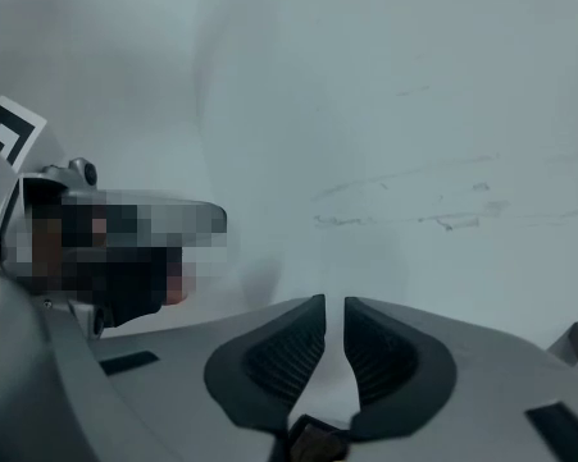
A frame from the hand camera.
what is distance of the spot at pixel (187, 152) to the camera Depth: 0.370 m.
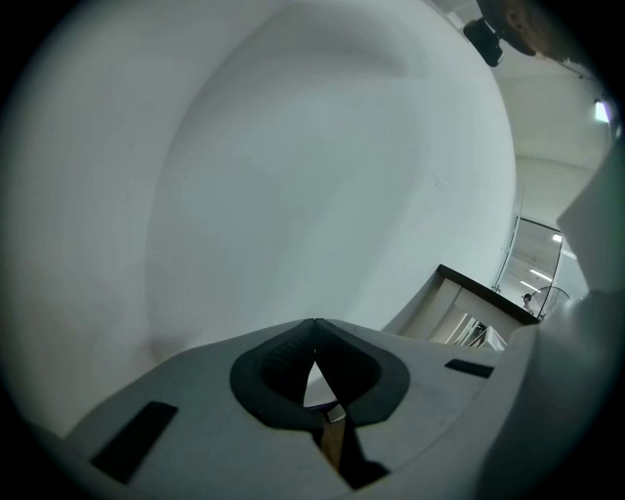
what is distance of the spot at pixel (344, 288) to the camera Depth: 0.225 m.
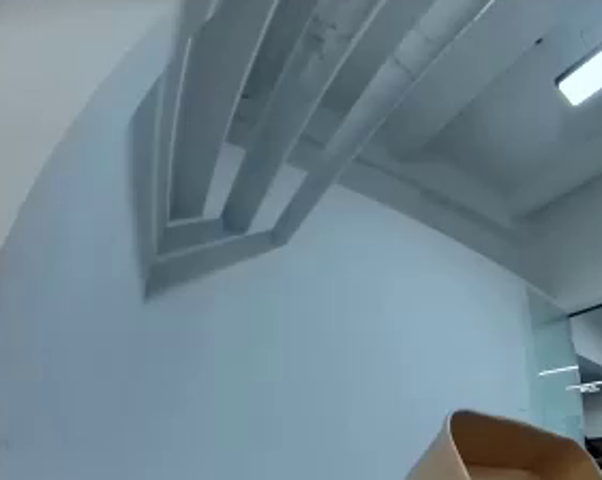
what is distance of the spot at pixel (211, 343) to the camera Depth: 1.276 m.
